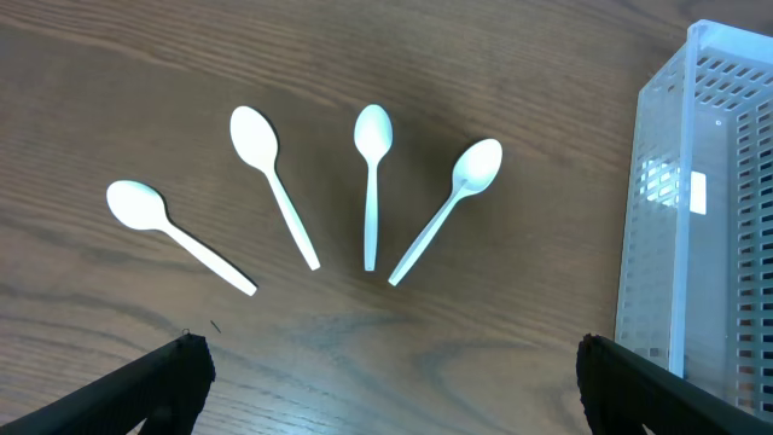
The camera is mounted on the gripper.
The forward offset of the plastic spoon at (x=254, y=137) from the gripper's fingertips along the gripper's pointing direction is 29 centimetres.
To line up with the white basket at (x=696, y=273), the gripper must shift right.
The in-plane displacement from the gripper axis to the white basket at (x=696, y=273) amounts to 29 centimetres to the right and 14 centimetres down.
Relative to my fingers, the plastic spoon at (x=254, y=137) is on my left.
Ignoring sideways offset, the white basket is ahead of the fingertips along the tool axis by 24 centimetres.
